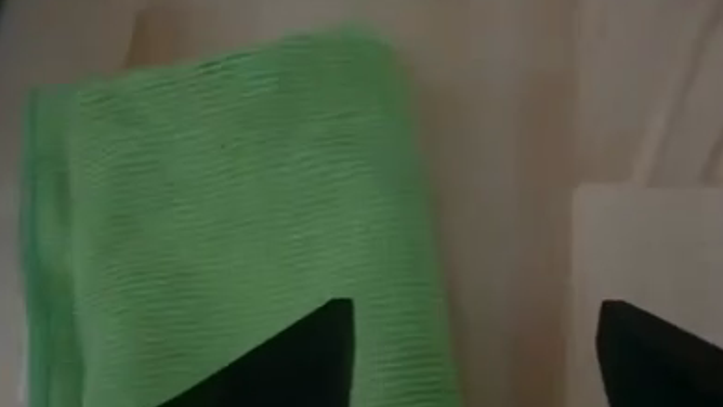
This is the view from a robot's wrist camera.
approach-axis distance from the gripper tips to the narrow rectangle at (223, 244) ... 4.3 centimeters
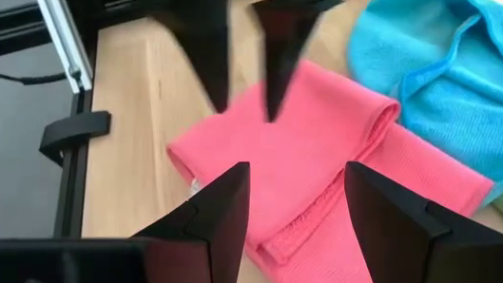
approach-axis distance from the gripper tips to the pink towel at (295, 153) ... 10.2 centimeters
